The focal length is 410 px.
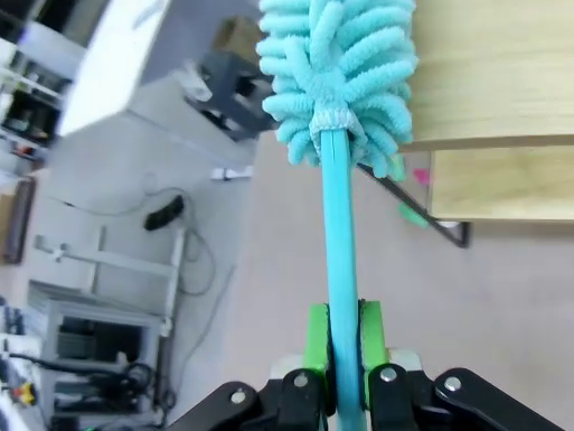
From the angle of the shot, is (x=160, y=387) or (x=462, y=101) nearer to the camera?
(x=462, y=101)

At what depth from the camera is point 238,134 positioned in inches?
83.28

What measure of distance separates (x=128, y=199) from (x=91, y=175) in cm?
80.8

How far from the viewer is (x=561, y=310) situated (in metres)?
0.40

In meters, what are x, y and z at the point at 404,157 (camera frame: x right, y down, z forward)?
(0.174, -0.086, 0.582)

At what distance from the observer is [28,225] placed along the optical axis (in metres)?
1.47

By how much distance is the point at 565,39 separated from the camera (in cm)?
16.5

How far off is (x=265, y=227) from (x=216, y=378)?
141.6 centimetres

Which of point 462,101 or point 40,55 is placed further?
point 40,55

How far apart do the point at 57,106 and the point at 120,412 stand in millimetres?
3934

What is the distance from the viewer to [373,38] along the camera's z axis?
128 millimetres

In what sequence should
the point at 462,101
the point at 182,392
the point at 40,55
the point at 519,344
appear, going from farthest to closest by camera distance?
1. the point at 40,55
2. the point at 182,392
3. the point at 519,344
4. the point at 462,101

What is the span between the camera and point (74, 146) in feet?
12.12

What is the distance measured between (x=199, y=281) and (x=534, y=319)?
5.976 feet

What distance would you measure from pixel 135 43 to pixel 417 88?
4.484ft

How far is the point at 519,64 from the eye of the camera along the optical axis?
179 millimetres

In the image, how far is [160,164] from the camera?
2.57 m

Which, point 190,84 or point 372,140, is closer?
point 372,140

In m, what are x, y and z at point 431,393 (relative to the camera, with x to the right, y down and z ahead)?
(0.037, 0.047, 0.095)

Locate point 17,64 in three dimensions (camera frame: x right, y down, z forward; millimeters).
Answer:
(-3242, -1758, 3848)

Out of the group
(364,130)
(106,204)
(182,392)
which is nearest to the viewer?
(364,130)

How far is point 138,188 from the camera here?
265.8cm

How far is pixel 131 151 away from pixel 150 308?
124.9 centimetres
